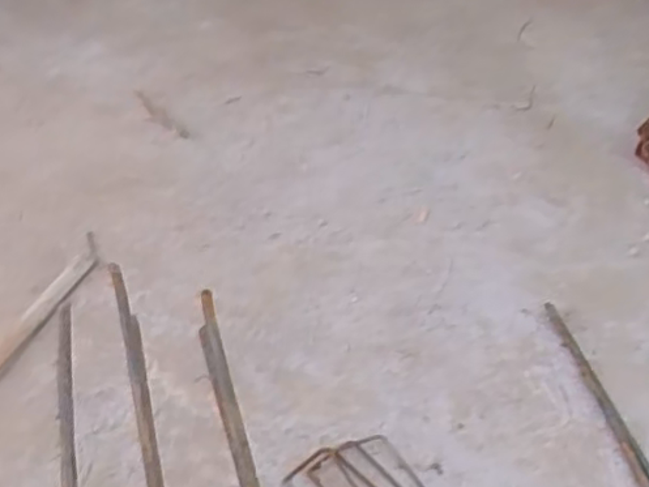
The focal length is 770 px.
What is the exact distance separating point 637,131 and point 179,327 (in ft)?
2.949

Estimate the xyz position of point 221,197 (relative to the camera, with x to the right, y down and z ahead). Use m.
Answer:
(-0.184, -0.081, 1.373)

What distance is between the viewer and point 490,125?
4.856 ft

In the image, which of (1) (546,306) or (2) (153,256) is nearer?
(1) (546,306)

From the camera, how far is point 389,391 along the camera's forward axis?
3.055 feet

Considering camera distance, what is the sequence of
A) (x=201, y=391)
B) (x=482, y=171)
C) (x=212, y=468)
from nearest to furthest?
1. (x=212, y=468)
2. (x=201, y=391)
3. (x=482, y=171)

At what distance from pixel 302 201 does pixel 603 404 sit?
62.9 cm

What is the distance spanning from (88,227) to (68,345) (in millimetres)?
286

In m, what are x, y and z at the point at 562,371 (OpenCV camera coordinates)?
(0.302, 0.163, 0.968)

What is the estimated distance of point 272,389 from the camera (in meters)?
0.918

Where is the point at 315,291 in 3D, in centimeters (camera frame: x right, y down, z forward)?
(-1.3, 6.9, 108.9)

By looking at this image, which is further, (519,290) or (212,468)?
(519,290)

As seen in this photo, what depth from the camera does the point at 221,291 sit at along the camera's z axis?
1098 millimetres

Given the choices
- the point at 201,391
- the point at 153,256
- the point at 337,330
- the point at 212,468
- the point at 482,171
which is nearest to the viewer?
the point at 212,468

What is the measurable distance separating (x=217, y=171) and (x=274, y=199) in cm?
14.4

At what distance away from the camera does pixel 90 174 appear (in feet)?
4.458

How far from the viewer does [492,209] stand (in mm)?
1297

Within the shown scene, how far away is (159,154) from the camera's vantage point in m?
1.431

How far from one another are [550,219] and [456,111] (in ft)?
1.209

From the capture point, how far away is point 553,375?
3.169 feet

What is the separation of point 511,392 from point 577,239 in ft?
1.210

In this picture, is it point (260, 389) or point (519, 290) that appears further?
point (519, 290)

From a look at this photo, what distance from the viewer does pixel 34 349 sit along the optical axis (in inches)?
39.87
